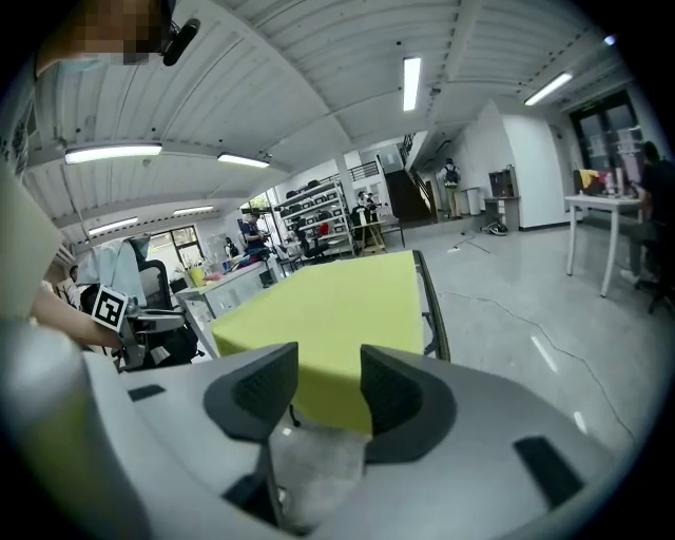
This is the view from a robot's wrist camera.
How far do you reckon pixel (272, 274) is from the tablecloth at pixel (342, 307)? Reply in plain English.
The real-world distance between pixel (272, 274) and the tablecloth at pixel (342, 307) is approximately 0.84m.
Who's farther from the camera here, the tablecloth at pixel (342, 307) or pixel (233, 184)? Reply in plain English.
Of the tablecloth at pixel (342, 307) and pixel (233, 184), the camera is farther from pixel (233, 184).
How far back from the lens is pixel (268, 179)? Reply in plain English.
Along the camera's viewing axis, pixel (268, 179) is 4.26m out.
What's the distance from my viewpoint to pixel (462, 328)? Reply in plain English.
In camera coordinates, pixel (462, 328) has a depth of 0.86m.
Say the depth of pixel (268, 314). Reply in plain English.
Relative to the camera, pixel (268, 314) sits at a depth of 0.44m.
